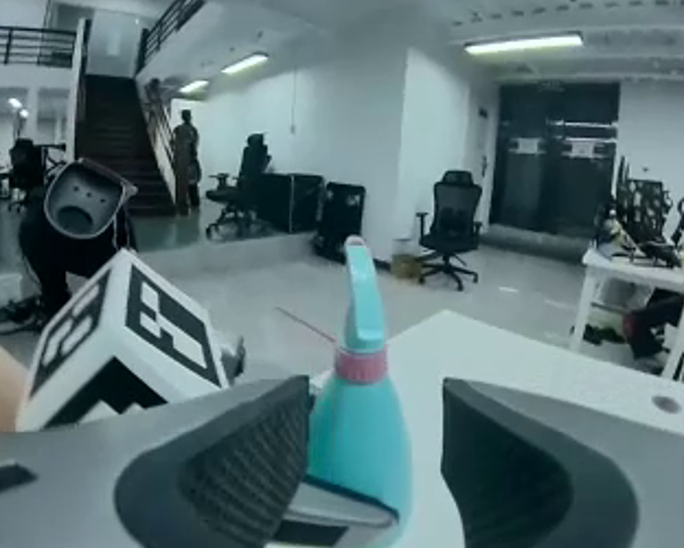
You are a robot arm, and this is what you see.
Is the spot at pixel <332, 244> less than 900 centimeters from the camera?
yes
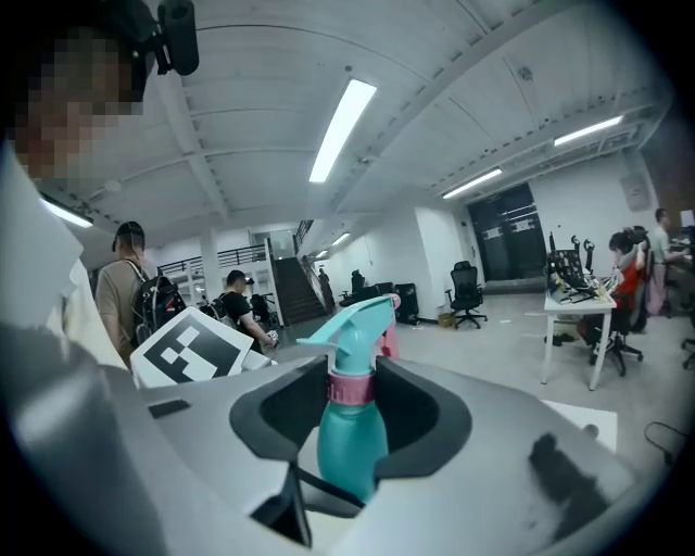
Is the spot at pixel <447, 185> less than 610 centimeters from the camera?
yes
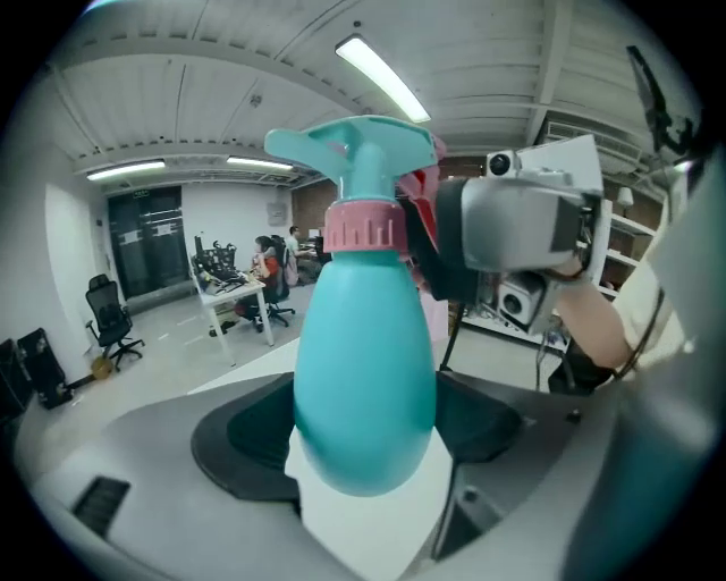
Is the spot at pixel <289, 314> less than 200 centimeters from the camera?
no
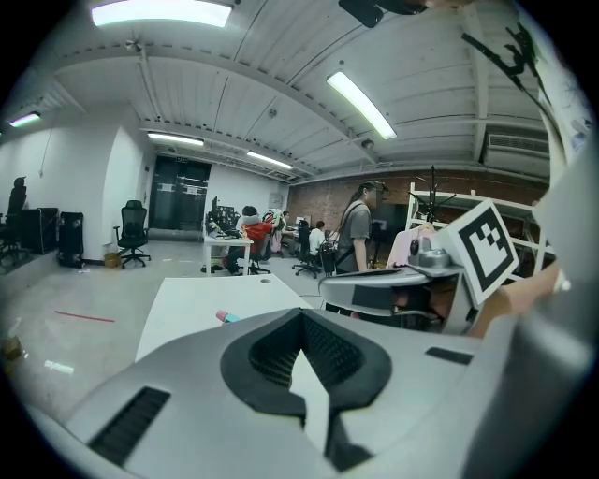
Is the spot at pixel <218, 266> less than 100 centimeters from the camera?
no
